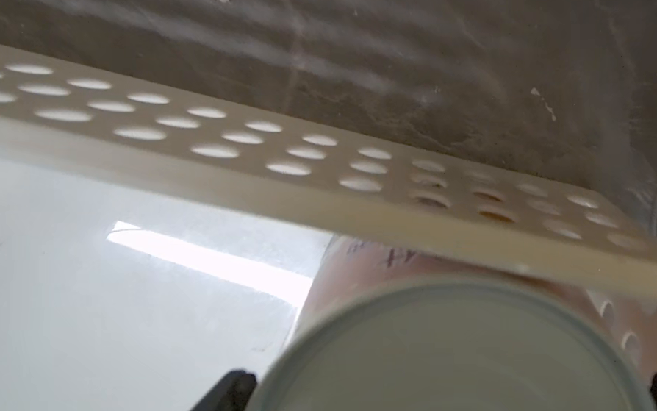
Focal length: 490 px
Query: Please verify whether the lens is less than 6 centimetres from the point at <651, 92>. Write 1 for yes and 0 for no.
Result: 0
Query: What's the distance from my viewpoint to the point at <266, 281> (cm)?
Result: 17.7 centimetres.
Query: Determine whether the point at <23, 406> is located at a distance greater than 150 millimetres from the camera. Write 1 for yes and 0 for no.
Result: 1
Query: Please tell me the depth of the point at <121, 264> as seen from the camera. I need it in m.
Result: 0.183 metres.
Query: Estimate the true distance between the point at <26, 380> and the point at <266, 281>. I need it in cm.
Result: 8.6 centimetres.
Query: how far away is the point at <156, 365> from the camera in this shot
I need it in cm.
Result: 19.4 centimetres.
